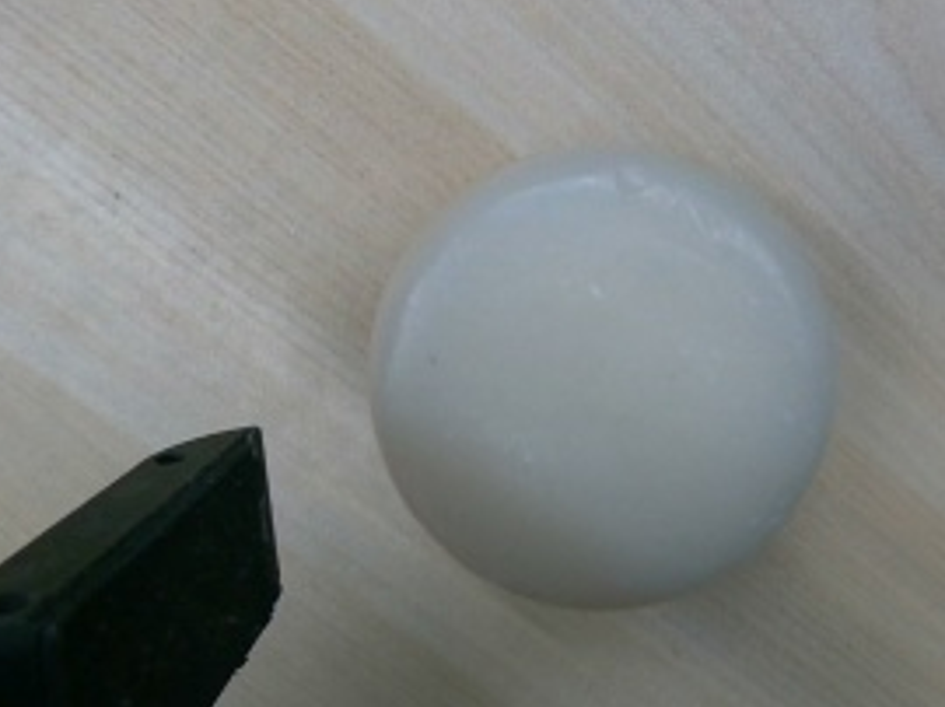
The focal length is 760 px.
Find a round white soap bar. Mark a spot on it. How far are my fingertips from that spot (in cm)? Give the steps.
Where the fingertips would meet: pixel (633, 449), depth ≈ 11.2 cm
Round white soap bar: pixel (607, 372), depth ≈ 10.0 cm
Ahead = object depth − fingertip depth = 10.0 − 11.2 = -1.2 cm
Right of the fingertips ≈ -0.4 cm
Down from the fingertips ≈ -1.1 cm
Distance = √(ahead² + right² + down²) = √((-1.2)² + (-0.4)² + (-1.1)²) = 1.7 cm
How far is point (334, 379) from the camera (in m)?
0.135
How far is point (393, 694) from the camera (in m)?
0.149
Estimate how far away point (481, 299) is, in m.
0.099
